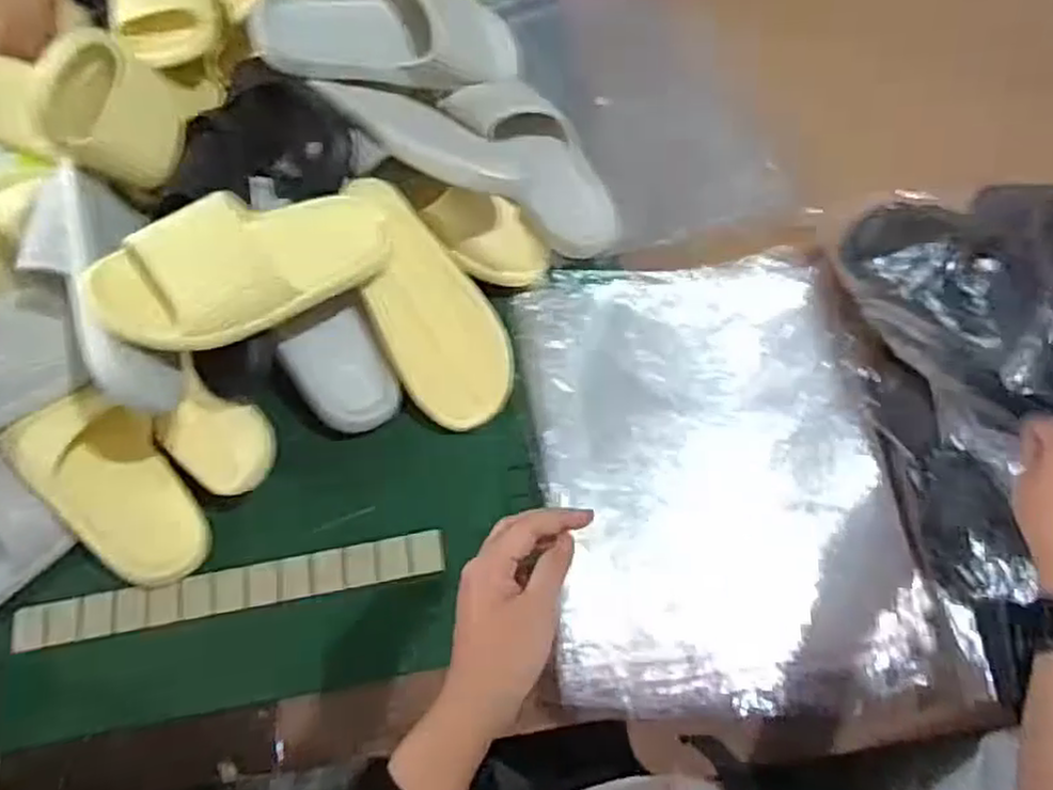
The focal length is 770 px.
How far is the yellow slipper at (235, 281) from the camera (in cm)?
64.0
